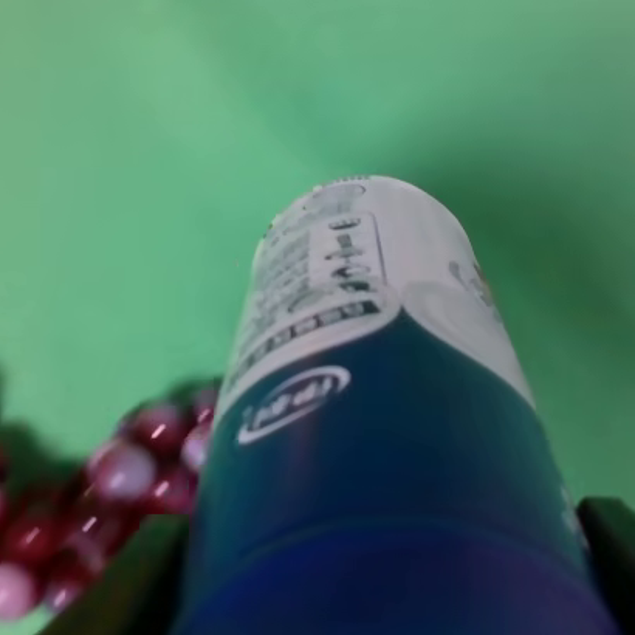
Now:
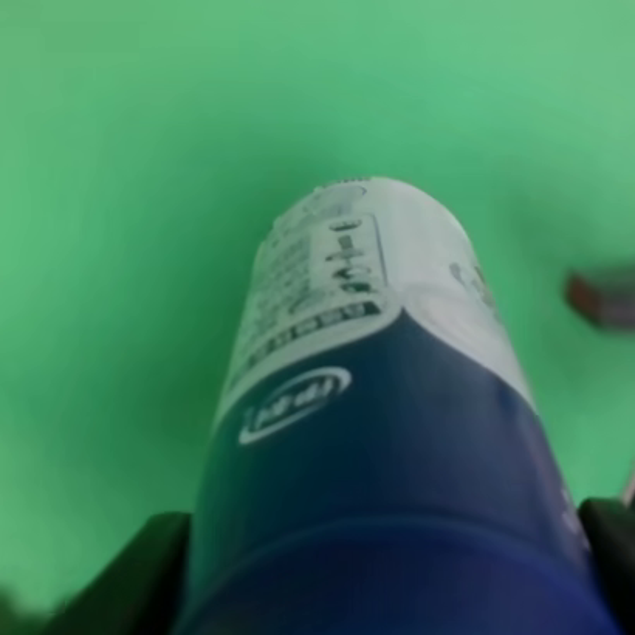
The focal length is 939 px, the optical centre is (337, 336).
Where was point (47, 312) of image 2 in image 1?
[398, 89]
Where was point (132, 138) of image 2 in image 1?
out of view
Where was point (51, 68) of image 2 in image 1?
out of view
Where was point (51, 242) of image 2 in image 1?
[411, 23]
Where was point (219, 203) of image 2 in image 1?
[575, 3]
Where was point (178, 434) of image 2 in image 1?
[499, 226]
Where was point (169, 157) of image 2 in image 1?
out of view
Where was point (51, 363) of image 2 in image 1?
[395, 138]
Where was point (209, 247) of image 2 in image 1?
[558, 46]
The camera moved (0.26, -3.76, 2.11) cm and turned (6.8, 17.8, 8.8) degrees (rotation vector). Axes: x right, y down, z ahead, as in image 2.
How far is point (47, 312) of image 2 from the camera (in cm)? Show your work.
Same point in image 1: (398, 89)
Lens distortion: small
Corrected for the turn = (398, 89) rotated by (-6.8, -17.8, -8.8) degrees = (73, 215)
Disparity in y = 215 - 312 = -97 px
Pixels from centre = 215 - 336 = -121 px
Depth = (focal length × move down - pixels from centre × move ahead) / disparity = (939 × (-3.76) - (-121) × 2.11) / (-97) = (-3530.64 - (-255.31)) / (-97) = -3275.33 / (-97) = 33.8 cm
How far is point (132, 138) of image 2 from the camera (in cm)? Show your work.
Same point in image 1: out of view, so can't triangulate
Depth ≈ 37.1 cm
